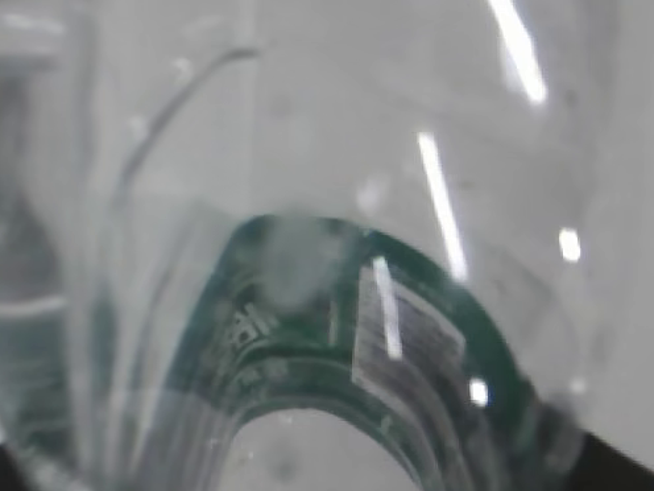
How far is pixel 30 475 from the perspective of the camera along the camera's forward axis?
2.92 inches

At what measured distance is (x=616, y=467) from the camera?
77 mm

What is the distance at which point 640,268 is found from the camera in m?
0.302

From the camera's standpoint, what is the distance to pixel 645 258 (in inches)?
11.89

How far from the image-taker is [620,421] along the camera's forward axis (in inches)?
11.76
